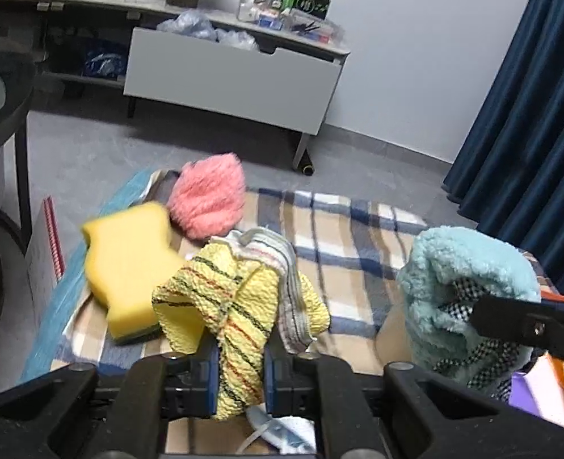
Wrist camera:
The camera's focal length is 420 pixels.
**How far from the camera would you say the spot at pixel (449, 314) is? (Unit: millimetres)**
Roughly 193 mm

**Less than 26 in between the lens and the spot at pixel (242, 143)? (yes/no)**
No

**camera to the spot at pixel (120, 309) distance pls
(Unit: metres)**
Roughly 0.259 m

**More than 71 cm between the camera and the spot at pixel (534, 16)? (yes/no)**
Yes

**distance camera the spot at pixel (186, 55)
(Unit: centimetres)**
Roughly 110.6 cm

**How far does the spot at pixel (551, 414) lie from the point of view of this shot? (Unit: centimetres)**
Roughly 33.1 cm

